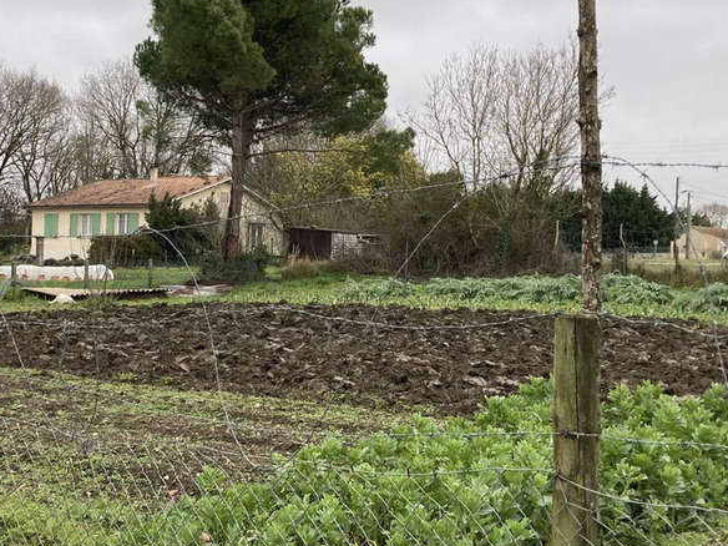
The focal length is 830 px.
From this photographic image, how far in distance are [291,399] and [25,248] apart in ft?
101

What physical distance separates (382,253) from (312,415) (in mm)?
18963

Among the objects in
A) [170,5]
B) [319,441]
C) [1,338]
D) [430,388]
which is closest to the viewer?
[319,441]

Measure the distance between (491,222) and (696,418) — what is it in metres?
20.6

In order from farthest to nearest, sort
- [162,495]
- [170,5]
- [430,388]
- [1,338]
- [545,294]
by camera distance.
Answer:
[170,5] > [545,294] > [1,338] > [430,388] > [162,495]

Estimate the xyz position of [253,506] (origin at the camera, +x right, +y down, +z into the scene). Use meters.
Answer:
(-0.56, 1.18, 4.15)

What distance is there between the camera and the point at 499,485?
3687 millimetres

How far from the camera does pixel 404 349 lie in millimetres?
11327

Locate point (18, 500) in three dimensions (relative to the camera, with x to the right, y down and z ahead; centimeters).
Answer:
(-205, 135, 477)

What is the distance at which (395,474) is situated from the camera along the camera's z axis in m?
3.38

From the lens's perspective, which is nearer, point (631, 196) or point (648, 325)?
point (648, 325)

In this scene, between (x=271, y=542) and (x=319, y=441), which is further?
(x=319, y=441)

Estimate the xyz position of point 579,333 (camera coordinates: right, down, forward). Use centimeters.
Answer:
(55, 15, 217)

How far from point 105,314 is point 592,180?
14.4 m

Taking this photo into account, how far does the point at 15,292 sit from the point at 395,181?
15001 mm

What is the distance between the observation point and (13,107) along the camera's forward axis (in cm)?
4182

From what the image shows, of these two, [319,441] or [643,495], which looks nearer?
[643,495]

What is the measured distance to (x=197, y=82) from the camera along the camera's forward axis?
2721cm

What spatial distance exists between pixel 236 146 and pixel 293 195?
9706 millimetres

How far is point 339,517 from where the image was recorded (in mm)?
3886

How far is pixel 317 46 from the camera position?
2758 cm

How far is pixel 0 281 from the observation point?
79.5 ft

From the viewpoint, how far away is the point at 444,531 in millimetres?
3552
